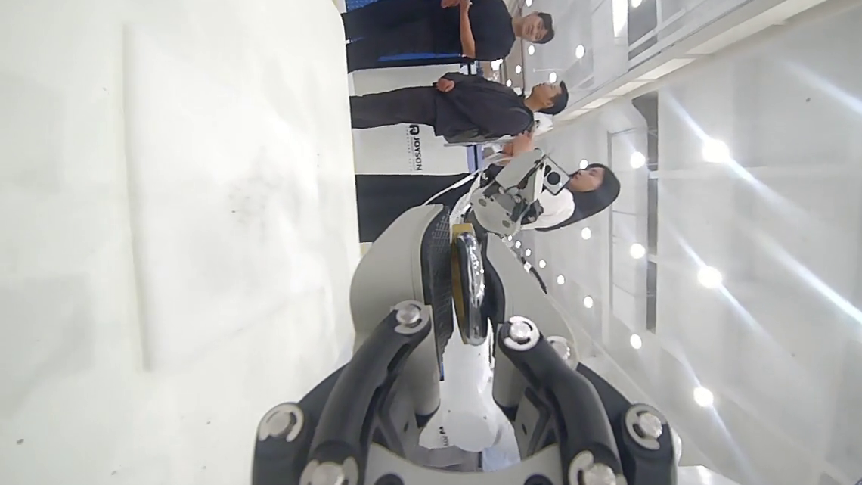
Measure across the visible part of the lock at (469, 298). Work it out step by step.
Actual span: about 4.1 cm
Edge pixels: (463, 224), (473, 345)
Apparent span = sqrt((473 - 463)^2 + (345 - 224)^2) = 121 px
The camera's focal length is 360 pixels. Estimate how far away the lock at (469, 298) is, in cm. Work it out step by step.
Depth = focal length * actual span / apparent span = 360 * 4.1 / 121 = 12.2 cm
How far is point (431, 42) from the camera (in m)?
2.22
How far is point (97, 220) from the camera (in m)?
0.17
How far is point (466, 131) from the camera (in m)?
2.08
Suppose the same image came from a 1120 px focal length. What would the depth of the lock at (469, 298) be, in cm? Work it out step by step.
Depth = focal length * actual span / apparent span = 1120 * 4.1 / 121 = 38.0 cm
